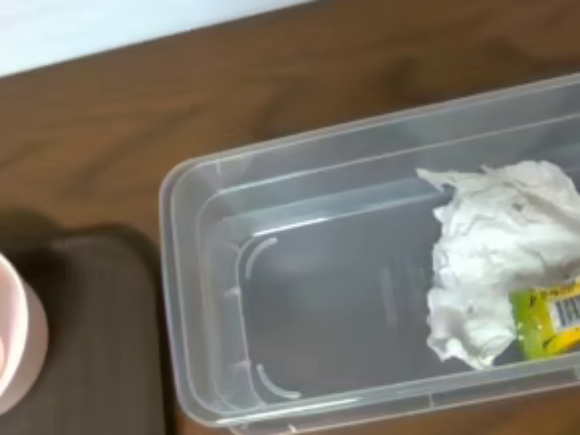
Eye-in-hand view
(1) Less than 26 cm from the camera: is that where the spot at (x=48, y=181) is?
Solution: Nope.
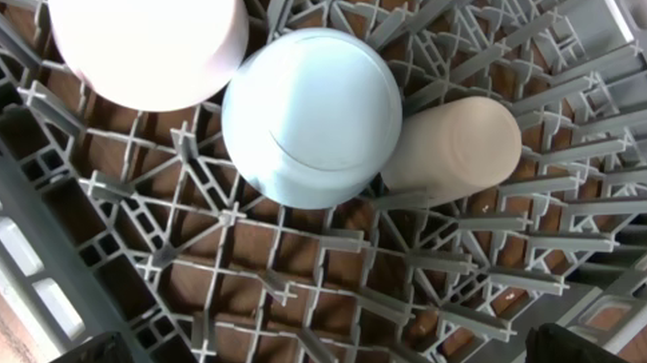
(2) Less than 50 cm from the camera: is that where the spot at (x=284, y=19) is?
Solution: Yep.
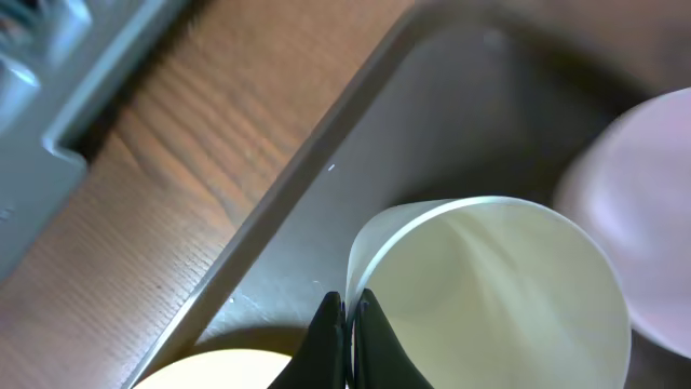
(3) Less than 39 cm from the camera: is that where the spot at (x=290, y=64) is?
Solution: Yep.
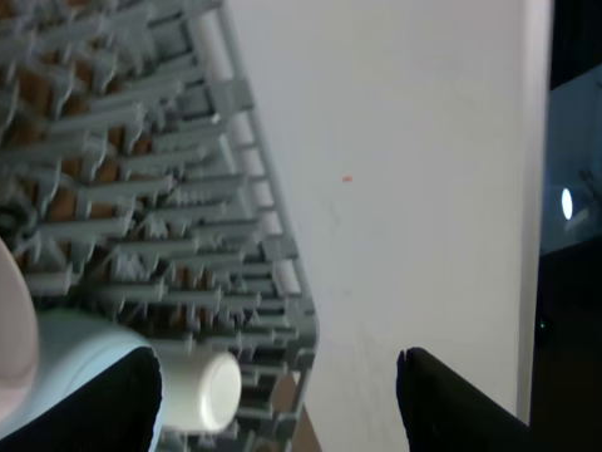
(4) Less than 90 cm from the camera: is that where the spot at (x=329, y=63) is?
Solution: Yep.
